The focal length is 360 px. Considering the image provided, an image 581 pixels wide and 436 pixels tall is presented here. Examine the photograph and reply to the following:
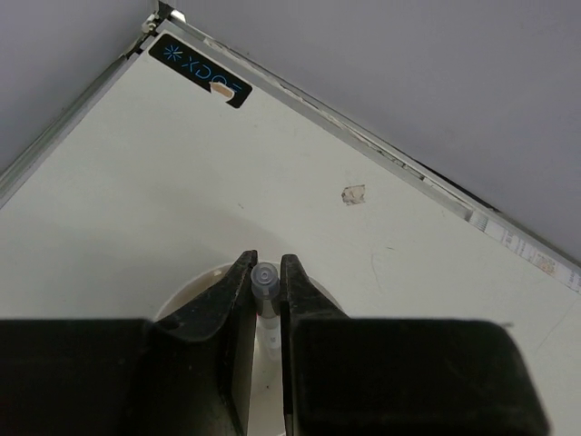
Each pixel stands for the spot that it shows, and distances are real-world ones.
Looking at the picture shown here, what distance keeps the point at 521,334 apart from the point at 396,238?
0.180 meters

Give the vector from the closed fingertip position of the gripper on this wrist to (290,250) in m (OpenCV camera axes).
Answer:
(0.013, 0.012, 0.204)

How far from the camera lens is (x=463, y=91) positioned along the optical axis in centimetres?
33.0

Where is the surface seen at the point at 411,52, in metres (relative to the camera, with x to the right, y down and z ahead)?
(0.116, -0.153, 0.320)

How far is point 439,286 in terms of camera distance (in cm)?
38.4

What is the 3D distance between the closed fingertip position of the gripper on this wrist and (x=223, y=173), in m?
0.224

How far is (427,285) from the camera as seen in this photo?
380mm

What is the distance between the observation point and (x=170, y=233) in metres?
0.328

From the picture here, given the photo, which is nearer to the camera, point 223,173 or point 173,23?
point 223,173

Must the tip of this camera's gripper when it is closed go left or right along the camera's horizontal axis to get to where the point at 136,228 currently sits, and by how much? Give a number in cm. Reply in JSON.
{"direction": "left", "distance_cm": 12.8}

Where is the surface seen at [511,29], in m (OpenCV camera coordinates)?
(0.172, -0.145, 0.266)

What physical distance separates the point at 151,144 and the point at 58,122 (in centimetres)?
10.0

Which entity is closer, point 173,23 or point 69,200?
point 69,200

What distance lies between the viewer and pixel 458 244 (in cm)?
40.2

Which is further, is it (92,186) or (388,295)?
(388,295)

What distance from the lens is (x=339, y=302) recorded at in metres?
0.351

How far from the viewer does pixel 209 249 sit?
0.334 meters

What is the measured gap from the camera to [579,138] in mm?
315

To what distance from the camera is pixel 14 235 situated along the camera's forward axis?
11.68 inches

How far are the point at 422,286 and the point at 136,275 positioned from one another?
28.6 centimetres

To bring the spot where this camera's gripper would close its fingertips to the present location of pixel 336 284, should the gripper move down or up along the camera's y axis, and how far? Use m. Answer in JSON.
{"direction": "down", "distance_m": 0.046}

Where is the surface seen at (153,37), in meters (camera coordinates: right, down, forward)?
(-0.140, -0.199, 0.382)

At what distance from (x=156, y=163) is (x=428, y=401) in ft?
1.141

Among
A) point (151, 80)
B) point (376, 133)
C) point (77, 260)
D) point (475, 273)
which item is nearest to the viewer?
point (77, 260)

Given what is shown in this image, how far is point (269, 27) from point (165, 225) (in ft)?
0.749

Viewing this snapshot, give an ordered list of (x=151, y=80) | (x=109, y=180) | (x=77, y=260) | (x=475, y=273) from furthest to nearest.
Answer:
(x=475, y=273), (x=151, y=80), (x=109, y=180), (x=77, y=260)

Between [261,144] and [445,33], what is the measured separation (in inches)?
7.59
